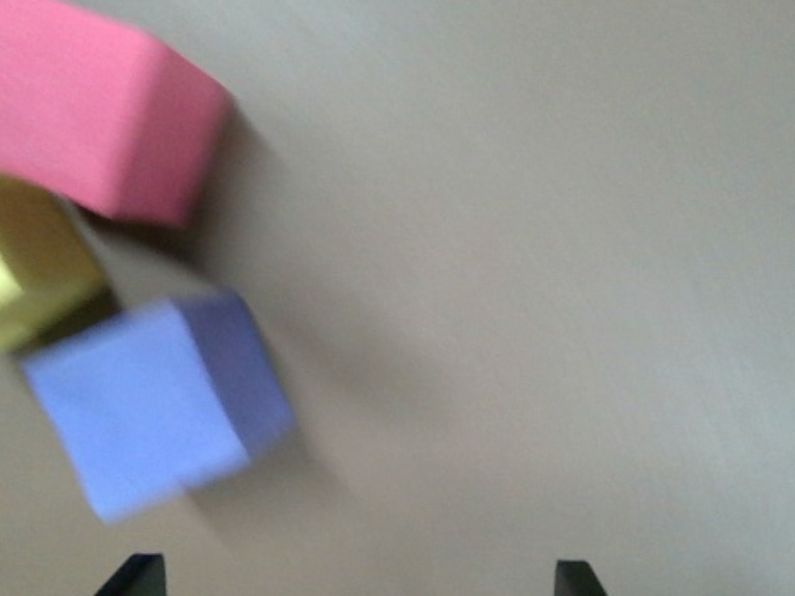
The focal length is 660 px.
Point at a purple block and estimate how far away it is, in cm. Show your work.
Location: (164, 400)
Opposite edges: (64, 442), (265, 356)
Span in pixels = sqrt((265 - 64)**2 + (442 - 356)**2) = 219 px
True span ~ 8.0 cm
Depth = focal length * true span / span in pixels = 660 * 8.0 / 219 = 24.1 cm
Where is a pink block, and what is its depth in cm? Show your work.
Location: (74, 101)
Opposite edges: (51, 188), (115, 21)
Span in pixels = sqrt((115 - 51)**2 + (188 - 21)**2) = 179 px
True span ~ 5.8 cm
Depth = focal length * true span / span in pixels = 660 * 5.8 / 179 = 21.4 cm
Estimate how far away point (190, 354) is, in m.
0.22
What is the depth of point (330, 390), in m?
0.28
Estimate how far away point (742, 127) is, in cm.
25.2
